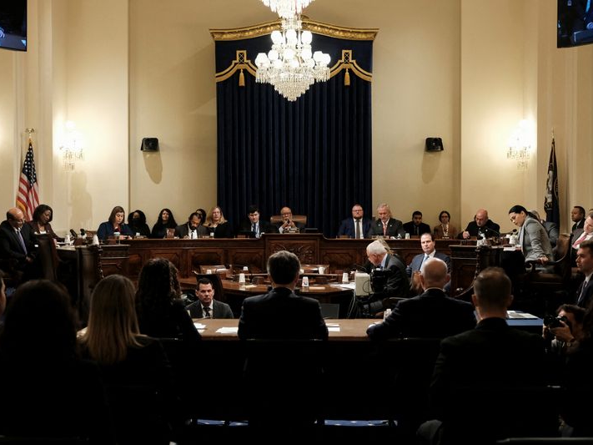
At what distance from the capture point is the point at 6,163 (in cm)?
1244

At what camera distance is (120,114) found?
46.4ft

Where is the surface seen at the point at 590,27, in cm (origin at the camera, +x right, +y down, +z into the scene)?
(403, -267, 1002)

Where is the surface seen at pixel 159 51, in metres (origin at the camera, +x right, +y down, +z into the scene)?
(-2.72, -3.40, 14.50)

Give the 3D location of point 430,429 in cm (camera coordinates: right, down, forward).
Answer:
(65, 100, 354)

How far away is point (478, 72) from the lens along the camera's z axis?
14.2 meters

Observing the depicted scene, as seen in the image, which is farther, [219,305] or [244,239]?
[244,239]

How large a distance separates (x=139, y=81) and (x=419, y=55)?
5593 millimetres

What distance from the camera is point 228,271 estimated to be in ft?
31.0

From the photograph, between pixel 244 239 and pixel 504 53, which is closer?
pixel 244 239

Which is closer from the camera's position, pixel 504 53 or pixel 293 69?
pixel 293 69

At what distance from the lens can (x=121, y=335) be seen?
10.7 feet

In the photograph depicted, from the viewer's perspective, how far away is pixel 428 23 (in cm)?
1451

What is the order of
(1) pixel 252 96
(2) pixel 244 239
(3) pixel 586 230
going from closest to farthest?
(3) pixel 586 230
(2) pixel 244 239
(1) pixel 252 96

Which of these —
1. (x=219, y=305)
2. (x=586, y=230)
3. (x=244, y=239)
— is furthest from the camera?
(x=244, y=239)

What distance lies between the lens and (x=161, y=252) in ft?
37.5

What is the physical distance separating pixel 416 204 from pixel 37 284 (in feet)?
40.6

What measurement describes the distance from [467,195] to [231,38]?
546cm

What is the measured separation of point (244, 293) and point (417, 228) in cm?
677

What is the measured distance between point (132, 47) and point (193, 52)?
123cm

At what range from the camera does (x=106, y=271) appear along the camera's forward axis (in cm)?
1037

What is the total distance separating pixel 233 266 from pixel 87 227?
4.39 m

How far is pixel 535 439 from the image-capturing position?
2.26 meters
